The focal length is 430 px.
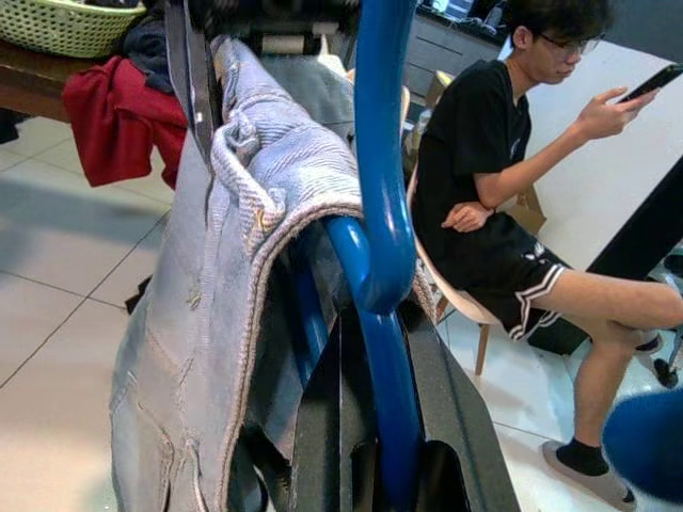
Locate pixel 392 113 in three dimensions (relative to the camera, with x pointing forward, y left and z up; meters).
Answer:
(0.064, -0.008, 0.020)

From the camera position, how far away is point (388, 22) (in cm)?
6.1

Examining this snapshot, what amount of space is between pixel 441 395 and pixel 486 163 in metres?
1.020

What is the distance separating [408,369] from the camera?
6.8cm

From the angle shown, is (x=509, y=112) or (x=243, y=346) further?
(x=509, y=112)

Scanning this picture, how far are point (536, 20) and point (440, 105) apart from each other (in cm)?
26.9

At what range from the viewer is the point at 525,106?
1.117m

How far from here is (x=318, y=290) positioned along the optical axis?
10.5 centimetres

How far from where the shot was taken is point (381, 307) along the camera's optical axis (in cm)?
6.6

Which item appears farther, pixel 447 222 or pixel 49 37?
pixel 447 222

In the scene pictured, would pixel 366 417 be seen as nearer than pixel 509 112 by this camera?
Yes

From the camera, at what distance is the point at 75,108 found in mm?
713

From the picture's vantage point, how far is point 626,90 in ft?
2.983

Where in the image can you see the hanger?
(379,212)

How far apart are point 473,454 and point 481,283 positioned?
3.339 feet

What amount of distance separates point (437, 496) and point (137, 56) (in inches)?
34.19

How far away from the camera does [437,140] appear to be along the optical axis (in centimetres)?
106.2

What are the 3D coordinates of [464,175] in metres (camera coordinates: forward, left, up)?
(1.024, -0.295, 0.177)
